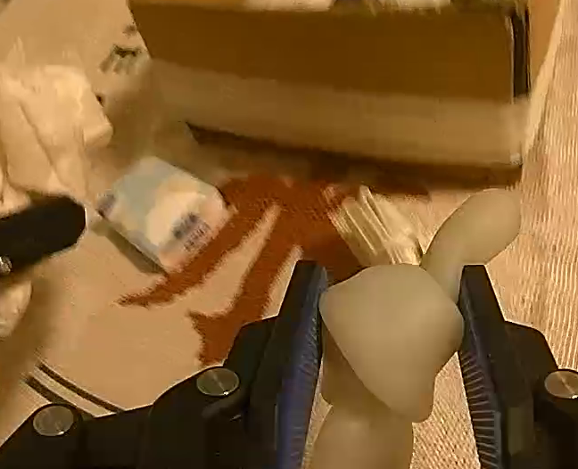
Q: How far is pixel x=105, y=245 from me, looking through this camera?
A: 32.2 centimetres from the camera.
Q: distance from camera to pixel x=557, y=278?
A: Roughly 22.3 centimetres from the viewpoint.
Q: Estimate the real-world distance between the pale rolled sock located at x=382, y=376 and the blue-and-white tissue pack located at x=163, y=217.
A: ~21.5 centimetres
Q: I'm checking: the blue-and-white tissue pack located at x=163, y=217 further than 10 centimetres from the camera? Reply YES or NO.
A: YES.
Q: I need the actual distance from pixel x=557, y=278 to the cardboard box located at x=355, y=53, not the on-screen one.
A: That's roughly 13.4 centimetres.
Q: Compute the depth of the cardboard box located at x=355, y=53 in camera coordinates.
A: Its depth is about 22.7 centimetres.
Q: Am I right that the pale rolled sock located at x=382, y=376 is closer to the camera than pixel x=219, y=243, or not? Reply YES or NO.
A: YES.
